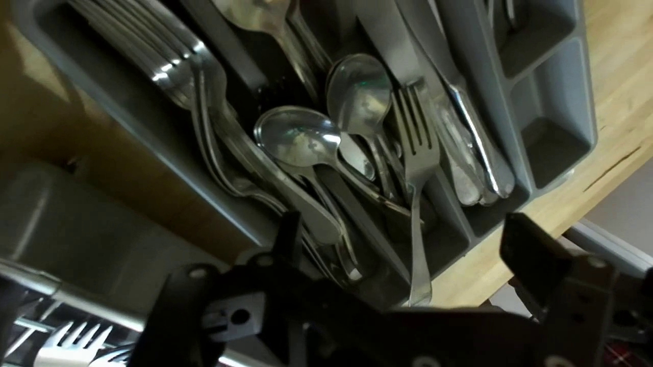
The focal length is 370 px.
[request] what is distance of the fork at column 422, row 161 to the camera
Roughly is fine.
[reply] 244 mm
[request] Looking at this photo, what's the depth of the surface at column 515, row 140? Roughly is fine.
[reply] 275 mm
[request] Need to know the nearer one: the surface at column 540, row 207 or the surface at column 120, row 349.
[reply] the surface at column 120, row 349
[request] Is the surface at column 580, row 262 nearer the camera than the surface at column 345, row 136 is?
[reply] yes
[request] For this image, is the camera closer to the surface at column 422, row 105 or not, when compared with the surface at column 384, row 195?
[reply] yes
